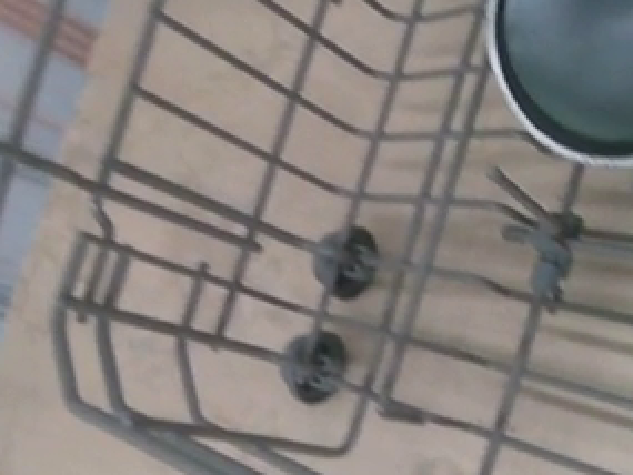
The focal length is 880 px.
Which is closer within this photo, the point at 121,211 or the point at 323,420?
the point at 323,420

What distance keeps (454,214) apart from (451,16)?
0.106m

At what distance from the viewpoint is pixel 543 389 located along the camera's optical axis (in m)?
0.358

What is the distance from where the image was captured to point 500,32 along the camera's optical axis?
270mm

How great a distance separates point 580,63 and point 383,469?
213 mm

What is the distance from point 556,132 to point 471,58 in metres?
0.171

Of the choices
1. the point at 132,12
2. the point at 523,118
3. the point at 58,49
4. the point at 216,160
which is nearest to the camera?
the point at 523,118

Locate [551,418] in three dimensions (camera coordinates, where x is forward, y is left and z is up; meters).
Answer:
(0.352, -0.095, -0.073)

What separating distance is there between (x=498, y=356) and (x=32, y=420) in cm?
35.2

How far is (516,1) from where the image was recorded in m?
0.265

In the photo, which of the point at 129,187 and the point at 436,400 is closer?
the point at 436,400

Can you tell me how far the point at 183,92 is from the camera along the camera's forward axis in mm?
580

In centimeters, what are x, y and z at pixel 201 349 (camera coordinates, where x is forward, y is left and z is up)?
(49.7, 6.6, -6.5)

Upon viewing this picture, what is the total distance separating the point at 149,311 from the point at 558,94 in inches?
13.22

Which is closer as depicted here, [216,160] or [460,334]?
[460,334]

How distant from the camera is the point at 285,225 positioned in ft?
1.587

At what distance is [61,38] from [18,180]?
0.123 metres

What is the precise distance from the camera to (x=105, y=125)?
631mm

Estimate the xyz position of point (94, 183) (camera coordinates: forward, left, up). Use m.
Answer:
(0.317, 0.081, 0.020)

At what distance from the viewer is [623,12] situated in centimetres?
24.8

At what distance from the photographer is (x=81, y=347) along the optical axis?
57.2 cm

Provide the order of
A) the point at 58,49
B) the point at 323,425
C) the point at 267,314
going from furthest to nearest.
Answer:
the point at 58,49 > the point at 267,314 > the point at 323,425

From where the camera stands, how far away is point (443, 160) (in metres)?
0.423
